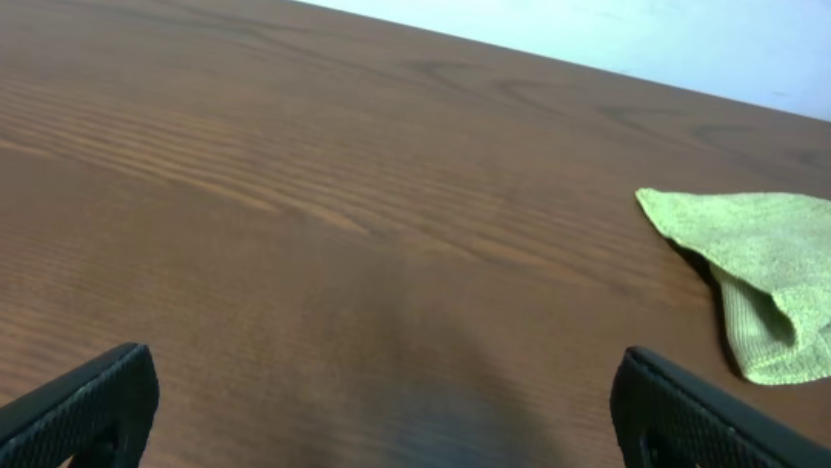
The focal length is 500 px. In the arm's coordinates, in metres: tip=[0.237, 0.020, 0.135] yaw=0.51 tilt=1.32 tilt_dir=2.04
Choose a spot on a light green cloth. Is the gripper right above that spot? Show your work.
Light green cloth: pixel (782, 242)
Spot straight below the gripper: below the image
Error right in the image: about 0.338 m
Error up in the image: about 0.219 m
Image right, in the arm's axes = (cos(yaw), sin(yaw)) = (cos(0.51), sin(0.51)) = (0.873, 0.488)
Image up, in the arm's axes = (-sin(yaw), cos(yaw)) = (-0.488, 0.873)
Move = error right * image right + error up * image up = 0.338 * (0.873, 0.488) + 0.219 * (-0.488, 0.873) = (0.188, 0.356) m
New position = tip + move = (0.237, 0.020) + (0.188, 0.356) = (0.425, 0.376) m
Distance to move = sqrt(0.188^2 + 0.356^2) = 0.403 m
Lined up (within 0.02 m)? 0.403 >= 0.02, so no
